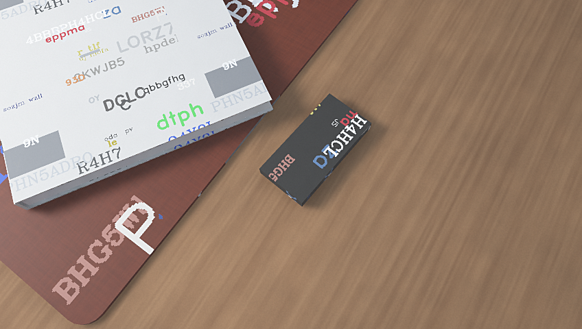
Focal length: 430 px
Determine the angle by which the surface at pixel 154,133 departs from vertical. 90 degrees.
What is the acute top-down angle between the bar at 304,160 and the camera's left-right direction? 49 degrees.
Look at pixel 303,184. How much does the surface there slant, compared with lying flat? 0 degrees.
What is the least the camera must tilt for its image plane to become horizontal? 21 degrees.
